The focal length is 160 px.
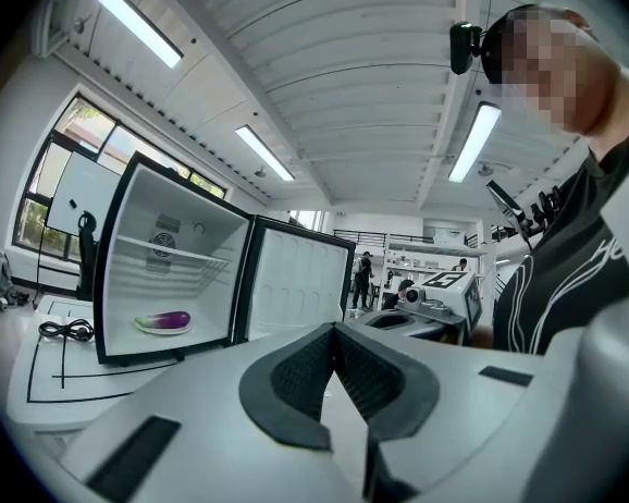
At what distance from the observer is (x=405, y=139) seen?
1.750m

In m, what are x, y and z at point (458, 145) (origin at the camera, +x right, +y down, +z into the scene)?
(1.912, -1.413, 1.476)

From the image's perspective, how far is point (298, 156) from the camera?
237.8 cm

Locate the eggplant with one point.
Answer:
(165, 320)

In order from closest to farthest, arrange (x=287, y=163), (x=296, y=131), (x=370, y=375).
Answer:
1. (x=370, y=375)
2. (x=296, y=131)
3. (x=287, y=163)

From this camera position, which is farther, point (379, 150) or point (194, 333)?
point (379, 150)

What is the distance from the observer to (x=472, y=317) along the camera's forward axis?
0.149m

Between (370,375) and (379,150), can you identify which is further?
(379,150)

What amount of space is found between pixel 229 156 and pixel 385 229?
379.3 cm

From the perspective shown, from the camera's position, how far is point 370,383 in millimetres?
69

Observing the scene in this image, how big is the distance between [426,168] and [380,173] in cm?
80.2

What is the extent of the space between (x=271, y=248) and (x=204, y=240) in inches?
12.52

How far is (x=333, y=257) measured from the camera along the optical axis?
668 mm

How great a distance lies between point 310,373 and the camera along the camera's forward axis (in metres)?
0.082

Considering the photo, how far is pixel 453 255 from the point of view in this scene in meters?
2.617

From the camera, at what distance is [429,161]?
1.938m

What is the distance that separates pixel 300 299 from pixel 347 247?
29.2 centimetres

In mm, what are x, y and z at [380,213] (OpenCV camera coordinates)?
(1499, -856, 3512)
